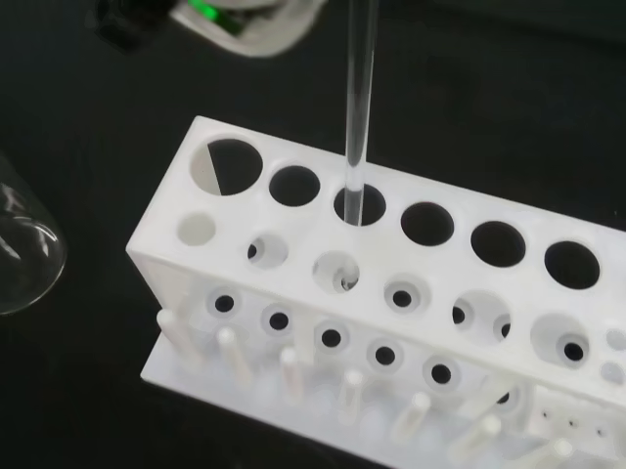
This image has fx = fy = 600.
- the surface at x=152, y=365 vs the surface at x=228, y=158 farther: the surface at x=228, y=158
- greater camera distance (the surface at x=285, y=288, the surface at x=100, y=17): the surface at x=100, y=17
- distance to the surface at x=140, y=208 minus distance to the surface at x=284, y=397: 5.6 cm
- the surface at x=536, y=155 z-depth: 36.7 cm
- distance between the surface at x=228, y=158 and the surface at x=140, y=208: 6.0 cm
- true distance the surface at x=152, y=365 to the surface at x=536, y=155: 25.3 cm
- the surface at x=285, y=288 → the surface at x=284, y=397 length: 8.7 cm
